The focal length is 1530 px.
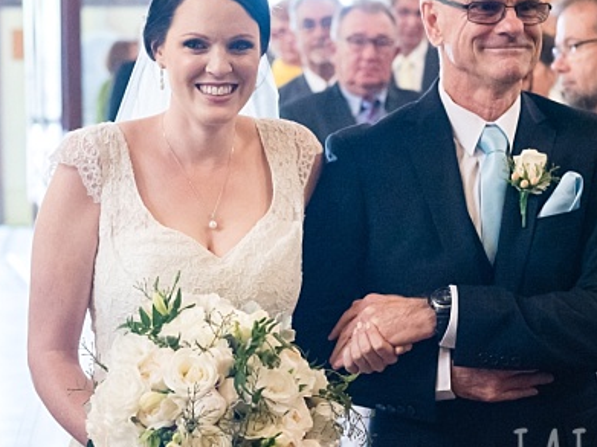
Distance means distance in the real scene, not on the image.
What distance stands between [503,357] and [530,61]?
1.86 feet

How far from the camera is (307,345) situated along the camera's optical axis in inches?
114

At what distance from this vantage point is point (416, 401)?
114 inches

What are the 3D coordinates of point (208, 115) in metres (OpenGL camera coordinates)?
(-0.16, 0.20, -2.76)

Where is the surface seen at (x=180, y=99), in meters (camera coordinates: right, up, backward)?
(-0.22, 0.23, -2.79)

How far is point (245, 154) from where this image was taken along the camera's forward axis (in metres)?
2.90

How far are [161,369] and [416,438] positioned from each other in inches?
27.1

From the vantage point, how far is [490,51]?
2867 millimetres

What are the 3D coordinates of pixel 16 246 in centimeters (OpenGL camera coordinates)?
(-247, -20, -1328)

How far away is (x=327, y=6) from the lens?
596cm

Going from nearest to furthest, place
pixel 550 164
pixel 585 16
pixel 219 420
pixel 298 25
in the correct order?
pixel 219 420 < pixel 550 164 < pixel 585 16 < pixel 298 25

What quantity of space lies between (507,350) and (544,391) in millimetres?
159

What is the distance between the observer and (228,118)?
2.78 m

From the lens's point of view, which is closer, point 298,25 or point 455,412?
point 455,412

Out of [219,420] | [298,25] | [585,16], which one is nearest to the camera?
[219,420]

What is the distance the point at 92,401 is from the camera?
2.53m

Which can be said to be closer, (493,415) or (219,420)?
(219,420)

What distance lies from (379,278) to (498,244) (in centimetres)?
24

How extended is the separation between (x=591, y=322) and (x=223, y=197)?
28.4 inches

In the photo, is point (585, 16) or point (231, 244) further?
point (585, 16)

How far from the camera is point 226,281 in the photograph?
2753 millimetres

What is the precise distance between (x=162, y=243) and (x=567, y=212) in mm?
762

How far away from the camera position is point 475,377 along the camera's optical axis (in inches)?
113
